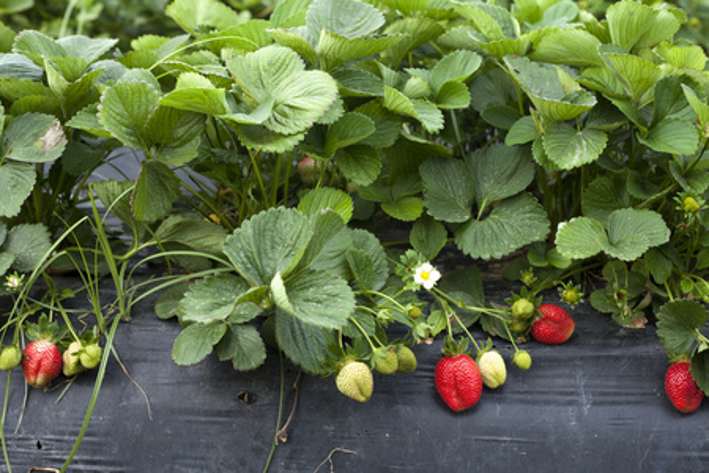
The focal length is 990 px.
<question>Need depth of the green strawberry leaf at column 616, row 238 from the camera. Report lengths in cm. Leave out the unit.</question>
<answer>72.1</answer>
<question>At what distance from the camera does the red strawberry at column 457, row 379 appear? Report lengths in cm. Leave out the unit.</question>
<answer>69.0</answer>
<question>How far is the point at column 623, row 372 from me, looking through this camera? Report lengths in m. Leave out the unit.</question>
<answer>0.721</answer>
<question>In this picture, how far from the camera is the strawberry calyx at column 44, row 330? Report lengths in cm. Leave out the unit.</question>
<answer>71.3</answer>
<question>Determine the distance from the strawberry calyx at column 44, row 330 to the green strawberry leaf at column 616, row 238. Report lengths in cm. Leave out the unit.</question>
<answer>42.1</answer>
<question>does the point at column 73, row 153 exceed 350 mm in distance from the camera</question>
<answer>yes</answer>
